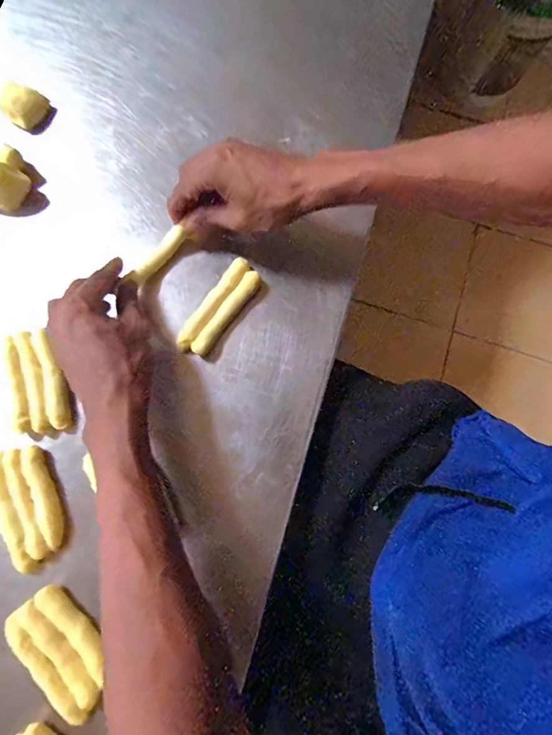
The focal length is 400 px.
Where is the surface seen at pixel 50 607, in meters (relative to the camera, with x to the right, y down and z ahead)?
(-0.196, 0.209, 0.349)

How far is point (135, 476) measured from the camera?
0.913 ft

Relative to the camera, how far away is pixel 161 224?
0.44 m

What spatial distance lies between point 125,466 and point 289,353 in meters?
0.20

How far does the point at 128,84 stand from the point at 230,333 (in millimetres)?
324

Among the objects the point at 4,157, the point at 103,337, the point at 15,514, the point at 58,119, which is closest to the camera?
the point at 103,337

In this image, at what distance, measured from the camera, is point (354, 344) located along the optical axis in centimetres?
47.3

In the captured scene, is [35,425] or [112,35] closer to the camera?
[35,425]

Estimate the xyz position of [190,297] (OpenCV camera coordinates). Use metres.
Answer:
(-0.090, -0.074, 0.421)

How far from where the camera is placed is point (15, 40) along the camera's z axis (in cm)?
47.0

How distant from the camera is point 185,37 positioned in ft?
1.58

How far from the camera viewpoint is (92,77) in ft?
1.52

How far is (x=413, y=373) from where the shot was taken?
0.46 m

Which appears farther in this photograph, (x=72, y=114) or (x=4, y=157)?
(x=72, y=114)

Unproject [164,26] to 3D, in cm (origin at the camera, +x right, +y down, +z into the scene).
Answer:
(-13.5, -41.5, 48.3)

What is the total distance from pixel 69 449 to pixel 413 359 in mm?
373

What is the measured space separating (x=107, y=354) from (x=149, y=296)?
0.398 ft

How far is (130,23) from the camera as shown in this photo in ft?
1.58

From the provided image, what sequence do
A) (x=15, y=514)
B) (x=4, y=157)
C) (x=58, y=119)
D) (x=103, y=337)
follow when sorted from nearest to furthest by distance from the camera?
(x=103, y=337) → (x=15, y=514) → (x=4, y=157) → (x=58, y=119)

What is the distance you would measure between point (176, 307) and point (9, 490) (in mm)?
230

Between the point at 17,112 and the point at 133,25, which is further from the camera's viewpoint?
the point at 133,25

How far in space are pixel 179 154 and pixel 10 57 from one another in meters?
0.24

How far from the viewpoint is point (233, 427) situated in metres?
0.40
